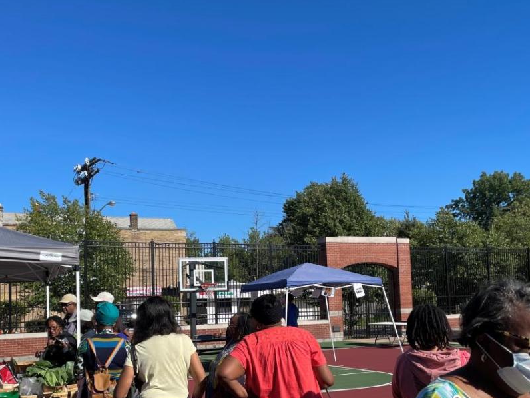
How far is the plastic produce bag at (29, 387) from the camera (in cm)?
643.8
